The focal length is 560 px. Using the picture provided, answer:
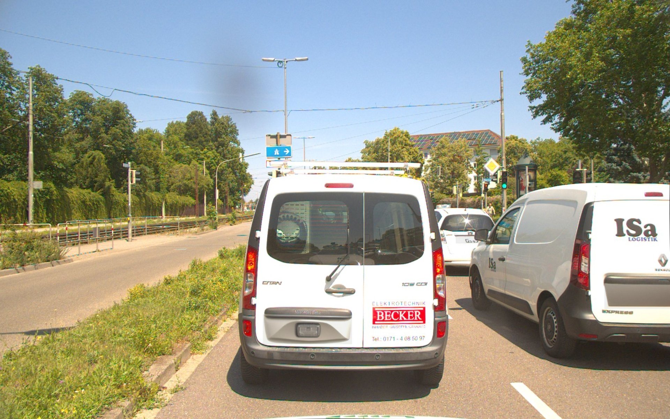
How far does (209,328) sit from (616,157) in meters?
60.4

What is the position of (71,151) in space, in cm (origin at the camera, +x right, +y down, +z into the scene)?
(-3030, -586, 6353)

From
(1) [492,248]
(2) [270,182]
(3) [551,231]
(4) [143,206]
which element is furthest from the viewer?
(4) [143,206]

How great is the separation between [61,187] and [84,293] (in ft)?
155

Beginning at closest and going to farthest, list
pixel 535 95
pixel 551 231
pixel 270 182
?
pixel 270 182 < pixel 551 231 < pixel 535 95

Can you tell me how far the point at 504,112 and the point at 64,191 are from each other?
36.3m

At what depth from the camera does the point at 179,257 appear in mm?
17882

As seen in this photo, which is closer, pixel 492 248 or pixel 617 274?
pixel 617 274

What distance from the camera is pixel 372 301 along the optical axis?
4.40m

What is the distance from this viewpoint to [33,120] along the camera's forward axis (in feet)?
137

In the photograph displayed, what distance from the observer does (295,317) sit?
4373 mm

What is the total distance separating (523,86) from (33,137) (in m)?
36.1

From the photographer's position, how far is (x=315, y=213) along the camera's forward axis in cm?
518

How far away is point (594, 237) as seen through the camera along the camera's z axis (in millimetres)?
5442

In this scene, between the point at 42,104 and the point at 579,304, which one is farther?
the point at 42,104

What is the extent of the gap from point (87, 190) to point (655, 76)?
49.0 meters

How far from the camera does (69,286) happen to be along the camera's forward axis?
449 inches

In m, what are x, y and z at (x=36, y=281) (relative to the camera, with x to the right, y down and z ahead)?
(-6.61, 1.57, 12.25)

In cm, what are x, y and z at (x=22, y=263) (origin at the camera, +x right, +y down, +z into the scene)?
(-804, 138, 1424)

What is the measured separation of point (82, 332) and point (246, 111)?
24120mm

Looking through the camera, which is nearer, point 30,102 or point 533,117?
point 30,102

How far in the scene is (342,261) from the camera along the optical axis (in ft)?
14.3

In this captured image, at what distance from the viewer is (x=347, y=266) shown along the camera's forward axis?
4360 mm
